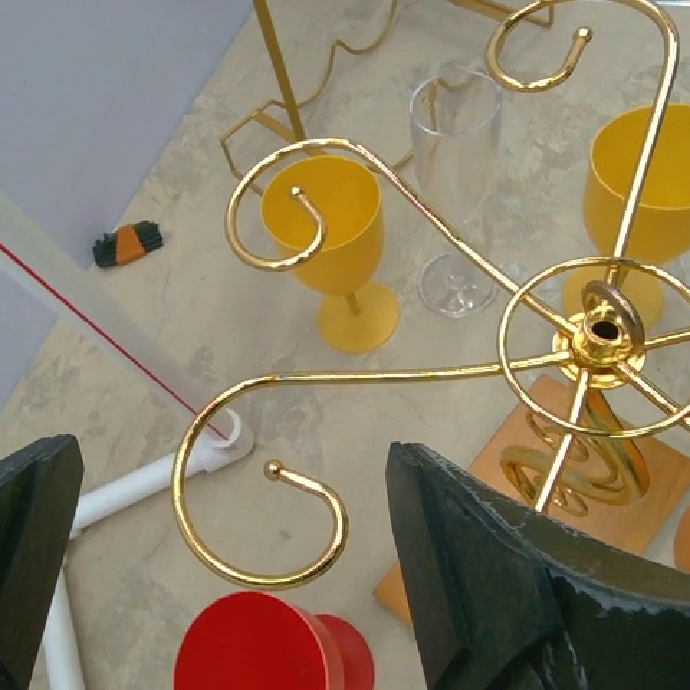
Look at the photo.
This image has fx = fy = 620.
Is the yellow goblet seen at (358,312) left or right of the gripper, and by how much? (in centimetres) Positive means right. 9.4
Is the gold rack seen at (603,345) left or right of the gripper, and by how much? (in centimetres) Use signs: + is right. 10.1
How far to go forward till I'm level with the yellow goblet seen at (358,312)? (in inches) 12.3
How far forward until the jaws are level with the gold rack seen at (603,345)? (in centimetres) 3.2
